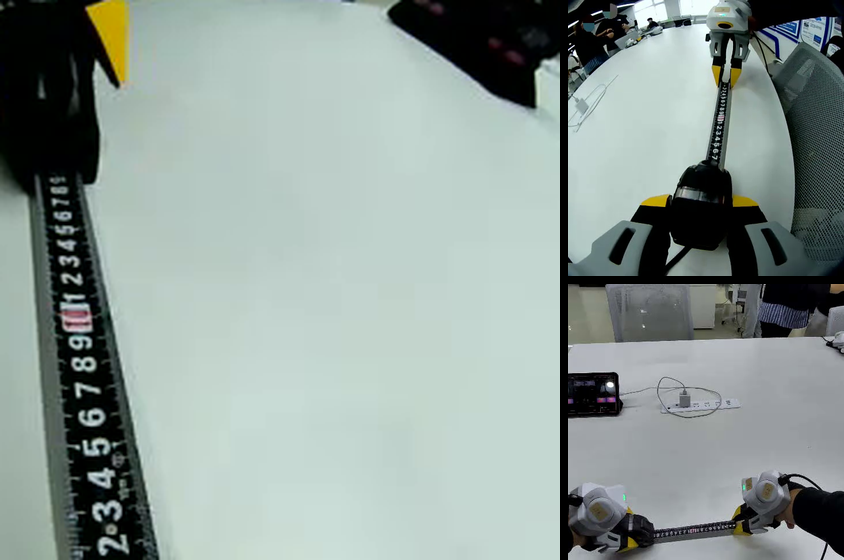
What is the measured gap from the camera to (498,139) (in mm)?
338

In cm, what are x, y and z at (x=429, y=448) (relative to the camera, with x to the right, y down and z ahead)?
(5.5, 5.5, 16.0)

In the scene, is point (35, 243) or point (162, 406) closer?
point (162, 406)

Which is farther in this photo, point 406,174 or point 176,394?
point 406,174

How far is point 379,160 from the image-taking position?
27.0 cm

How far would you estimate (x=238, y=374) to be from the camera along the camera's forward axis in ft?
0.531

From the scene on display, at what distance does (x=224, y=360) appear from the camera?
6.46 inches

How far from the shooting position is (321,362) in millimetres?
172

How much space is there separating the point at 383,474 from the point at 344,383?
0.113 feet

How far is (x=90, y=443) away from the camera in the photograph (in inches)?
5.07

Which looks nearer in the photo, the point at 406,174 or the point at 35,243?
the point at 35,243

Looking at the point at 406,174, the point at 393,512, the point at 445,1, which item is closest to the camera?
the point at 393,512

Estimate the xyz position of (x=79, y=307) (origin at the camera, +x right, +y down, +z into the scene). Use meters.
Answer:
(-0.071, 0.009, 0.163)

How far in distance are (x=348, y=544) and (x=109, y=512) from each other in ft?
0.237

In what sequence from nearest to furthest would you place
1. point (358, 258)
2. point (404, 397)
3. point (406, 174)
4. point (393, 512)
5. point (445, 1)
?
point (393, 512), point (404, 397), point (358, 258), point (406, 174), point (445, 1)

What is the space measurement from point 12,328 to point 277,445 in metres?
0.101

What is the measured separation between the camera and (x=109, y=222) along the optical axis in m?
0.199

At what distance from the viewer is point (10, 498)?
0.115 metres

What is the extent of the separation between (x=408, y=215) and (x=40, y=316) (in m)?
0.178

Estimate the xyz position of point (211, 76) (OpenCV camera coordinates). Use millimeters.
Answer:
(-38, -137, 309)

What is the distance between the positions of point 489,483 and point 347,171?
164mm

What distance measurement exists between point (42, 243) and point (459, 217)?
0.207 meters

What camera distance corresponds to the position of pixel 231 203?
21.9cm
